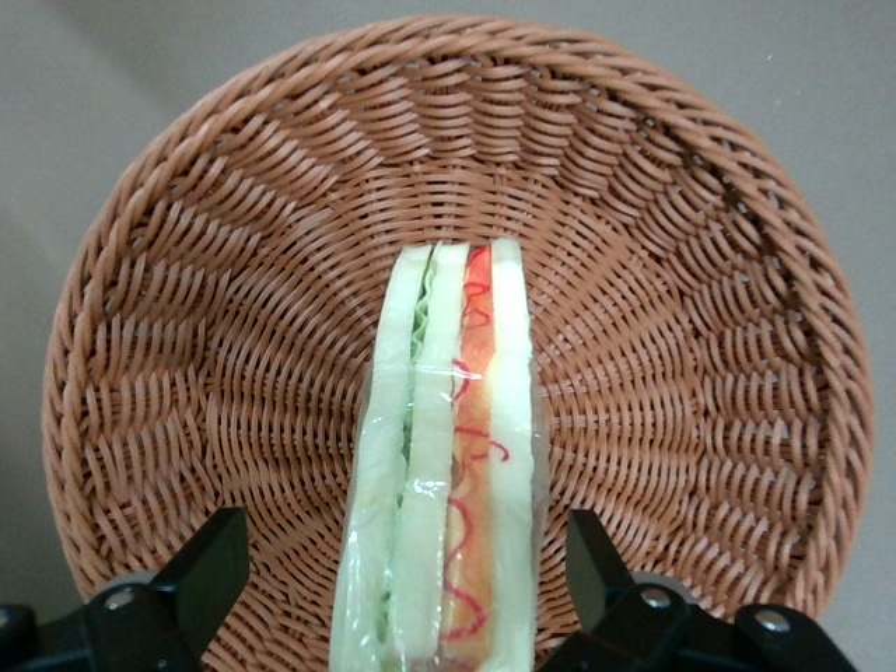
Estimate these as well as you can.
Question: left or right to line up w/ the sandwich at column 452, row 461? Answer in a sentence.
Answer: For alignment with the sandwich at column 452, row 461, the direction of travel is right.

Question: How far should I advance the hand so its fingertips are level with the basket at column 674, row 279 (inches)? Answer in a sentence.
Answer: To be level with the basket at column 674, row 279, the gripper must still advance 2.8 inches.

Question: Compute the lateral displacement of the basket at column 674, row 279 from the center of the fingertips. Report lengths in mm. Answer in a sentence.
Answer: The lateral move that lines the hand up with the basket at column 674, row 279 is 104 millimetres to the right.

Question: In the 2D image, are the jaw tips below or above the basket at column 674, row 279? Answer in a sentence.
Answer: In the 2D image, the jaw tips are below the basket at column 674, row 279.

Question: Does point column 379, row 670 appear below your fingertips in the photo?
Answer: Yes.

